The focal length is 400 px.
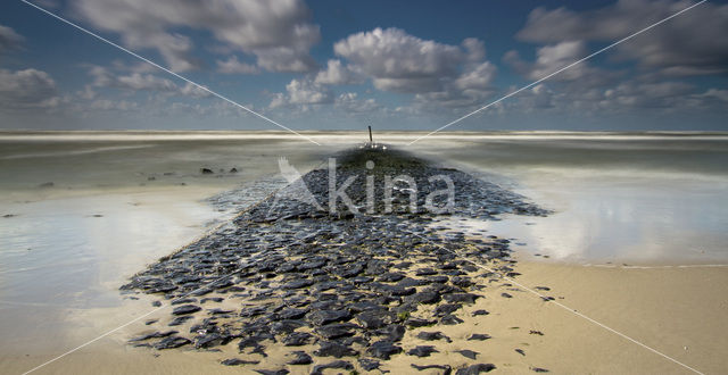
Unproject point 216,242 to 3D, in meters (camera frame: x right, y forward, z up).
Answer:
(-2.95, 7.96, -1.10)

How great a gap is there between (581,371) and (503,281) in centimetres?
217

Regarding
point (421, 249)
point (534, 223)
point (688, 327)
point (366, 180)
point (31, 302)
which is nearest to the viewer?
point (688, 327)

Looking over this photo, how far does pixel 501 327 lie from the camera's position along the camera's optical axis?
4234 mm

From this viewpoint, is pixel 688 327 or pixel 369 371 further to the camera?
pixel 688 327

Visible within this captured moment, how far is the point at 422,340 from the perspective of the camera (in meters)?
3.98

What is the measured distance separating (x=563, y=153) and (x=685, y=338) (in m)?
38.9

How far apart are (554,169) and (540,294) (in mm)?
21645

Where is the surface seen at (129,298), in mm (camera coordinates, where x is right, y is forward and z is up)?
(-3084, 5227, -1456)

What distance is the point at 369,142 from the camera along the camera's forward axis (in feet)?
196

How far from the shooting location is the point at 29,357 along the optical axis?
385cm

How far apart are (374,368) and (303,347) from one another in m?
0.79

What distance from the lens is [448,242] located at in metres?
7.77

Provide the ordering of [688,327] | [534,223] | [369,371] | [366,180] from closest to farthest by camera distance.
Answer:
1. [369,371]
2. [688,327]
3. [534,223]
4. [366,180]

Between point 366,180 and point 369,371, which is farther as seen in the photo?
point 366,180

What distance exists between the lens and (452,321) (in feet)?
14.4

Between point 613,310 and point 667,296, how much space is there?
103 centimetres

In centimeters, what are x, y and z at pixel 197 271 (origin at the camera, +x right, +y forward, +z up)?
(-259, 620, -130)

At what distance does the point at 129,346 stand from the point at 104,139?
88.6 metres

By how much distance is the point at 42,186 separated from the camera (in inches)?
666

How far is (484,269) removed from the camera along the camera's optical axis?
20.0ft

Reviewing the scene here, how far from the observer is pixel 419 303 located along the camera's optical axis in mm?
4840

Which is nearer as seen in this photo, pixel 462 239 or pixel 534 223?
pixel 462 239
